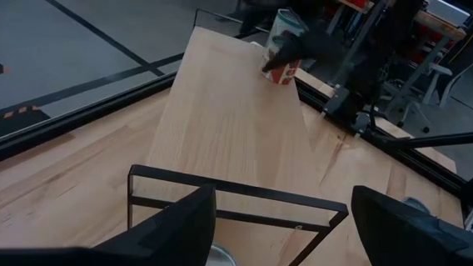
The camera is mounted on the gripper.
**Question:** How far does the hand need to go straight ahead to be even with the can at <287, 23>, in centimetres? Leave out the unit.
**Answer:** 39.2

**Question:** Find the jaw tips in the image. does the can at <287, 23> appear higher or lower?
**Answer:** higher

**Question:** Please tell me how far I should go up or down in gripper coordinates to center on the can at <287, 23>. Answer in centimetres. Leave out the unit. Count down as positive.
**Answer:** -10.4

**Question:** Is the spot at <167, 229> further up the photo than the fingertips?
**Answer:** no

